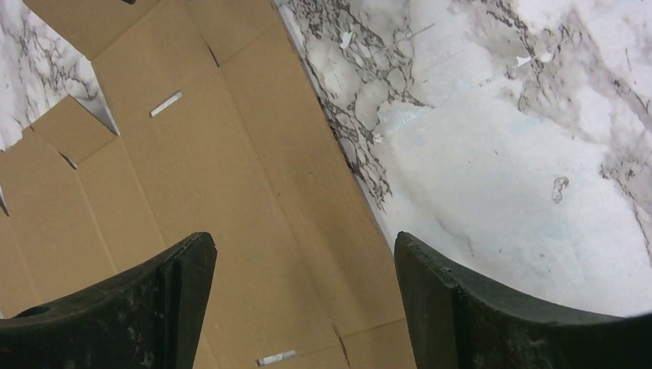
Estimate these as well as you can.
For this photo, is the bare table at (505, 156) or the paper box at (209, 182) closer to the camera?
Should be the bare table.
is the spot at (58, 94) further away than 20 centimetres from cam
yep
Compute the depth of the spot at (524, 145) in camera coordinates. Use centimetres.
About 17.4 centimetres from the camera.
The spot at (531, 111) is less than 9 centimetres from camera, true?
nope
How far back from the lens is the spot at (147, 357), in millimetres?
88 millimetres or so.
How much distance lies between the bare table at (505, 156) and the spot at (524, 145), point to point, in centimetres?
1.0 centimetres
